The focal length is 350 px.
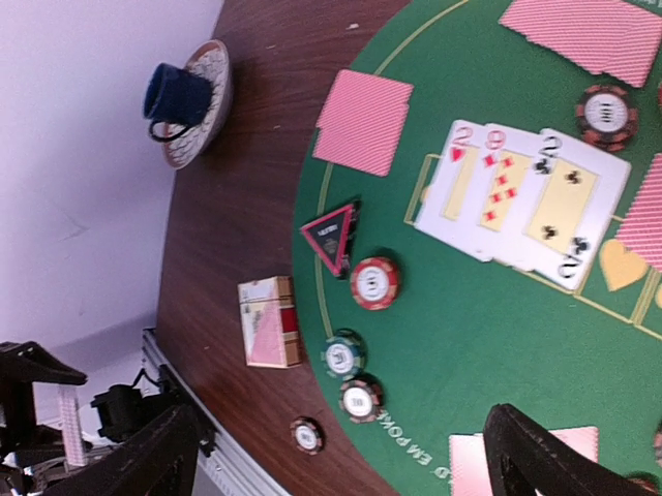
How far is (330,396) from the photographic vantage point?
30.7 centimetres

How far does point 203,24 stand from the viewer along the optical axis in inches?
21.86

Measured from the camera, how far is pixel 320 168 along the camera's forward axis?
32.9 centimetres

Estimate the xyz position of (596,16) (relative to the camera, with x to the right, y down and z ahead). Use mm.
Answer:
(181, -159, 159)

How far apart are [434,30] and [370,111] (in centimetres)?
9.3

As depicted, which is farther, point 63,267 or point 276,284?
point 63,267

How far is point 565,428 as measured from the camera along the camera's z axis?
17.4 cm

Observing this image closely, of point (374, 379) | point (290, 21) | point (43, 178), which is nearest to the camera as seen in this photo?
point (374, 379)

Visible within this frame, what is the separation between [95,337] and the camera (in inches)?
22.73

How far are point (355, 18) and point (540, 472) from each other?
0.39 metres

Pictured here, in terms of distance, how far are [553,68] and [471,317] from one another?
0.607 ft

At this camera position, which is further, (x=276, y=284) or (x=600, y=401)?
(x=276, y=284)

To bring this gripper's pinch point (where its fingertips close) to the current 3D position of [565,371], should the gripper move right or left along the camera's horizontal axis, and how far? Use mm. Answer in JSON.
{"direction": "right", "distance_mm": 144}

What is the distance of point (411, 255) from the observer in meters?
0.26

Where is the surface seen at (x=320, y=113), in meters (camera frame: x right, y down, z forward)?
(-0.016, -0.134, 0.337)

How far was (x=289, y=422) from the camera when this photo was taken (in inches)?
13.67

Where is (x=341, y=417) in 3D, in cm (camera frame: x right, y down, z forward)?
(0.5, 15.9, 29.7)

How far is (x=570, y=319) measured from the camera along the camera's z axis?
0.597 ft

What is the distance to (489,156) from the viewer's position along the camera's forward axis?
22.2cm

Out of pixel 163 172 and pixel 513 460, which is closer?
pixel 513 460

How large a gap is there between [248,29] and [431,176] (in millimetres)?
395

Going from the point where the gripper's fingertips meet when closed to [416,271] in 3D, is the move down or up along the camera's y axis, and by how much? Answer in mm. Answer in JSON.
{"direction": "up", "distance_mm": 35}

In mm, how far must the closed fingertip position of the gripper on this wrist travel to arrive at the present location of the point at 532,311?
165

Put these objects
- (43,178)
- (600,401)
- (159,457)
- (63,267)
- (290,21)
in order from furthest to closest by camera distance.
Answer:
(63,267) → (43,178) → (290,21) → (600,401) → (159,457)

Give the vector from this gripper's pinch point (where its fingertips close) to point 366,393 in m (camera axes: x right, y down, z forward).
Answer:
(0.023, 0.066, 0.177)

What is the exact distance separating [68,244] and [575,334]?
711 mm

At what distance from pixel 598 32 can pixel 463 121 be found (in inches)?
4.92
